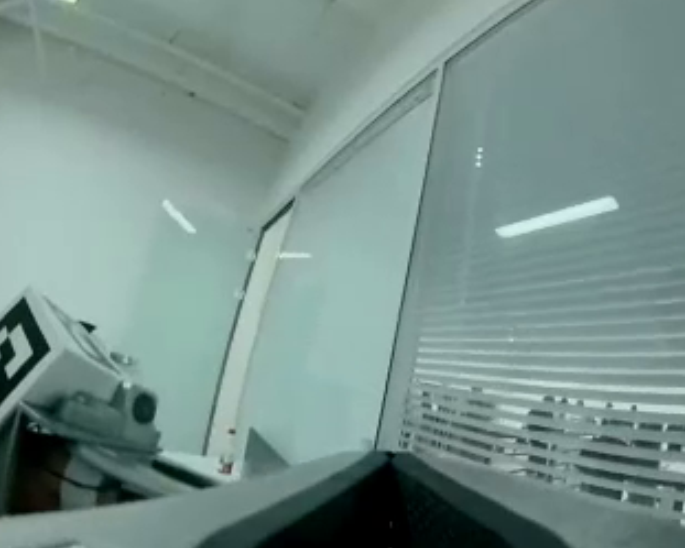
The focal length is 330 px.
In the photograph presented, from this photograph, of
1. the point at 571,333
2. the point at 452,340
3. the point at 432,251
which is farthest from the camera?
the point at 432,251

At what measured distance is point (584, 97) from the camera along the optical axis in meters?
0.491

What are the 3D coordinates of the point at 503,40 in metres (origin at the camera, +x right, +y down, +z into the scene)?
(0.439, -0.680, 0.770)

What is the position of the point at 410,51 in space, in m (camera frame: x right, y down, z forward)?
(0.274, -0.984, 1.286)

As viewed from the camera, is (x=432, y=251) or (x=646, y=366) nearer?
(x=646, y=366)

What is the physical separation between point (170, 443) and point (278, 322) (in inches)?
51.02

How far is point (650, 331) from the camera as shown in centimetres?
30.5

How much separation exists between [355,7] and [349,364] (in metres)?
2.061

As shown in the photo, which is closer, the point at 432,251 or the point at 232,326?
the point at 432,251

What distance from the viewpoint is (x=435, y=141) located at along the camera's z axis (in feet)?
2.964

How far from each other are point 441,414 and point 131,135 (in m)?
2.846

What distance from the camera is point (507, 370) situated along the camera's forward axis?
47.9cm

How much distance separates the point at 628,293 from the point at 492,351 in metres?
0.241

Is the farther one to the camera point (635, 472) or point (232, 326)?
point (232, 326)

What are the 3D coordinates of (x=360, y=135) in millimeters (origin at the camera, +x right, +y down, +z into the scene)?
(69, -630, 1448)

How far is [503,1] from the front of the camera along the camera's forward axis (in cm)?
82.2

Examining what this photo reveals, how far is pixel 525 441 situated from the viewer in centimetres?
40.8

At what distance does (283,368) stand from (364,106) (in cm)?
126.0

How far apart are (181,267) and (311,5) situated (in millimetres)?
1954

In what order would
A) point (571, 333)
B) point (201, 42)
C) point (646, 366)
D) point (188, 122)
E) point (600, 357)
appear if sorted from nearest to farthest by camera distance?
point (646, 366), point (600, 357), point (571, 333), point (201, 42), point (188, 122)

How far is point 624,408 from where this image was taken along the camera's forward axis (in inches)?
11.94

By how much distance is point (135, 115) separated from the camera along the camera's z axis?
7.667 ft

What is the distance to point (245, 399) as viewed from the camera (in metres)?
1.645
